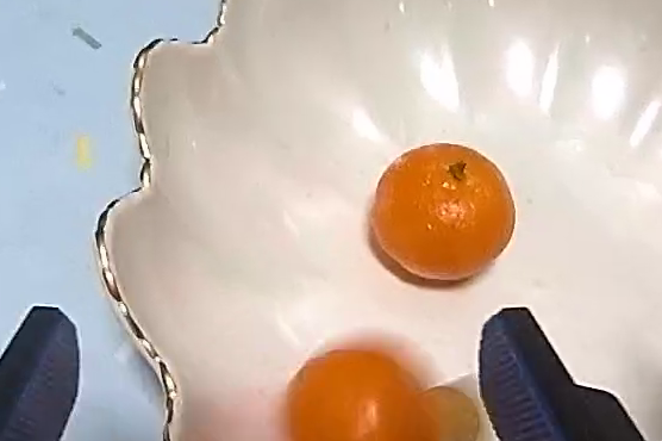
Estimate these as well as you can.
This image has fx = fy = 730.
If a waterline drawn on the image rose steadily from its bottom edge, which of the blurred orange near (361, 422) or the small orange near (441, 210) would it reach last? The small orange
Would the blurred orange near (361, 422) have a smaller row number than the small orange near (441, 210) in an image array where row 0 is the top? No
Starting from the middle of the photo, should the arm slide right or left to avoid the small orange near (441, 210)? Left
